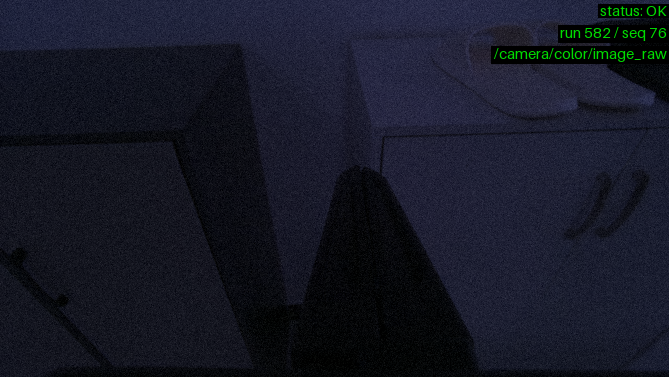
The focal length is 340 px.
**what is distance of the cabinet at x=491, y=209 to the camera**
approx. 15.5 inches

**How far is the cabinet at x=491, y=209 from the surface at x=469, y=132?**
approx. 4.3 inches

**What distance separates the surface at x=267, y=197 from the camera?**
approx. 27.8 inches

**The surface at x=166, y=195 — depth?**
approx. 14.5 inches

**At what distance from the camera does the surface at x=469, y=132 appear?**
approx. 13.3 inches

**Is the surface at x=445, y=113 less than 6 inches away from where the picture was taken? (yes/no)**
no

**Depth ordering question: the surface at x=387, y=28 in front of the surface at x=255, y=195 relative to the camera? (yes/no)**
yes

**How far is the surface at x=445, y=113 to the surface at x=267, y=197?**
approx. 17.8 inches

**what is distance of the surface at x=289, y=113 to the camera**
approx. 24.0 inches

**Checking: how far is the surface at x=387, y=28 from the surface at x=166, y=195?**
approx. 15.8 inches

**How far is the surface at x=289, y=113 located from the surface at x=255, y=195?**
approx. 6.3 inches

